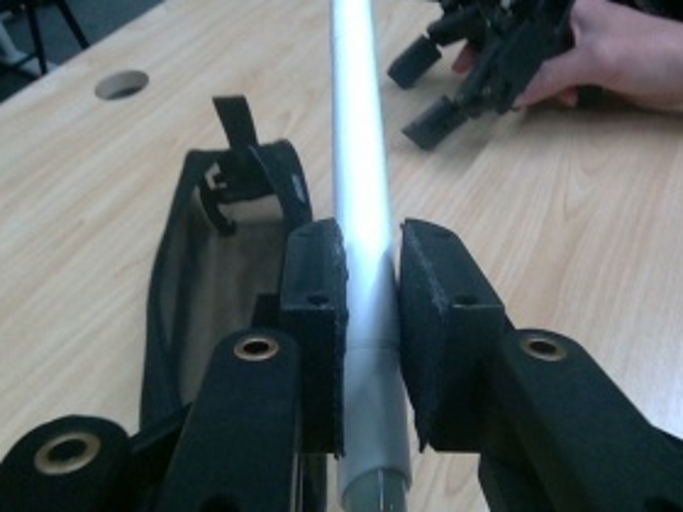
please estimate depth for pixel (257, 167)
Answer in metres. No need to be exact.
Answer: 0.31 metres.
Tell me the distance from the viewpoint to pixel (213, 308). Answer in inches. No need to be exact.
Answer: 12 inches.
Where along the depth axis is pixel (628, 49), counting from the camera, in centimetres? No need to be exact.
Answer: 33 centimetres.
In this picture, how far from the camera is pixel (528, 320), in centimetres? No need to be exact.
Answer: 29 centimetres.
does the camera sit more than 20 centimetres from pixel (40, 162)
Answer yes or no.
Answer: Yes.
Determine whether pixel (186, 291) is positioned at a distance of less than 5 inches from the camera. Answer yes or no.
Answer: No.
